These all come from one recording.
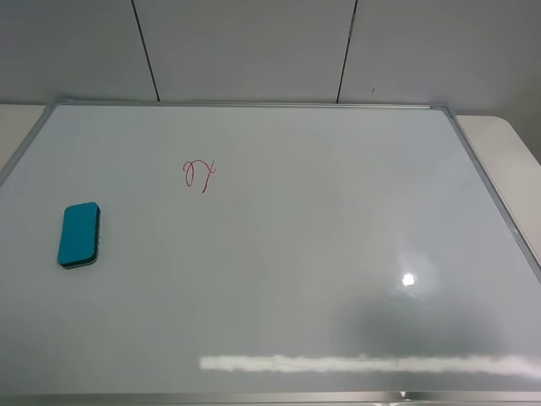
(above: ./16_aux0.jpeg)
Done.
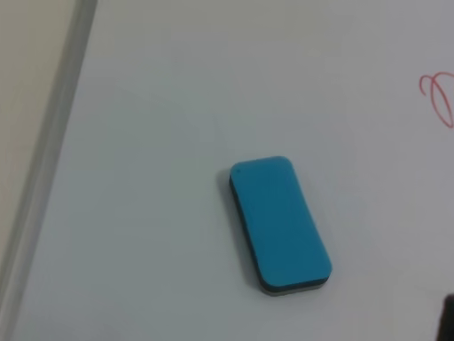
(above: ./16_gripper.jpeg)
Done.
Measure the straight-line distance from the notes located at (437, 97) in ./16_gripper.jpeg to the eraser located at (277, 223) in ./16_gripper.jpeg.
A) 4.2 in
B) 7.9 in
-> B
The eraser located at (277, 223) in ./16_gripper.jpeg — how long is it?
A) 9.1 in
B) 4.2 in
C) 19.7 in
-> B
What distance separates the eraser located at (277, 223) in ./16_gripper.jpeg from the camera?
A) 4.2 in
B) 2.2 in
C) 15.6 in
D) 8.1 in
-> C
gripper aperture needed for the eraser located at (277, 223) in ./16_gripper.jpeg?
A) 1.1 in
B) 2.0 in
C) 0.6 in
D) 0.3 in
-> B
